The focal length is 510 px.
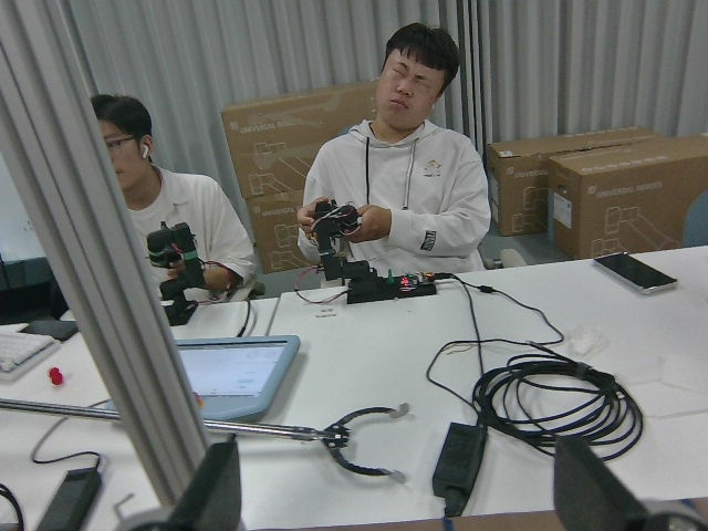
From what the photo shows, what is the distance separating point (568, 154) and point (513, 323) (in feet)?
6.721

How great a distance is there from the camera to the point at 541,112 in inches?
120.61

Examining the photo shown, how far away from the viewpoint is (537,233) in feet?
9.672

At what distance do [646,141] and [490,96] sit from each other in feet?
2.885

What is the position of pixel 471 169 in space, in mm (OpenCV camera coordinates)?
(315, -263, 1447)

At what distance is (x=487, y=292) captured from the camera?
1.064 meters

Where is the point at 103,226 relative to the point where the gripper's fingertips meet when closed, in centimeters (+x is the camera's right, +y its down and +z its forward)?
(-19.9, -8.7, 21.5)

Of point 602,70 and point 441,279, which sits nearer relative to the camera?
point 441,279

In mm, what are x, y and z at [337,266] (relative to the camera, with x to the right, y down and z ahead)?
(-48, 7, 1107)

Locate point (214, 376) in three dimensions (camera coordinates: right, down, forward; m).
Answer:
(-0.252, 0.197, 0.882)

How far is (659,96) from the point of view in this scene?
3035mm

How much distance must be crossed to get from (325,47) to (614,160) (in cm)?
166.7

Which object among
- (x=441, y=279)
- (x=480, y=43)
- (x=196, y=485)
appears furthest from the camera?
(x=480, y=43)

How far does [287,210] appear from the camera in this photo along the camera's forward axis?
2.845 m

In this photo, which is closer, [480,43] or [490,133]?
[480,43]

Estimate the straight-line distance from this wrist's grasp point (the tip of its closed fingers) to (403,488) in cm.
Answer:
55.3

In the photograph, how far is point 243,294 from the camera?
1290mm

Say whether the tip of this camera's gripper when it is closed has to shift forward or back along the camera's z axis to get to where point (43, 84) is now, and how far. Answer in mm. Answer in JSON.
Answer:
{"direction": "forward", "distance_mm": 177}

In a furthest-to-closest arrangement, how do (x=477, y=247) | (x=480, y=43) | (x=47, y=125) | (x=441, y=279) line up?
(x=480, y=43)
(x=477, y=247)
(x=441, y=279)
(x=47, y=125)

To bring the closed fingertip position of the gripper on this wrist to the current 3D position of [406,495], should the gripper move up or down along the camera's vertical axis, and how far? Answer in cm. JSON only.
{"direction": "down", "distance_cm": 23.6}

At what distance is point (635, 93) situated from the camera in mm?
3026

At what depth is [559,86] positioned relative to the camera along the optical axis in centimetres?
301.0

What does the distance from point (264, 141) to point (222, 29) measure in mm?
753

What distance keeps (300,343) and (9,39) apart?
2.300 ft

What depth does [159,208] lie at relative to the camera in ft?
4.464

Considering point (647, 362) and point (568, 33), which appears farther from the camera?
point (568, 33)

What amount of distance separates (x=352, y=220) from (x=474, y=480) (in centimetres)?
65.0
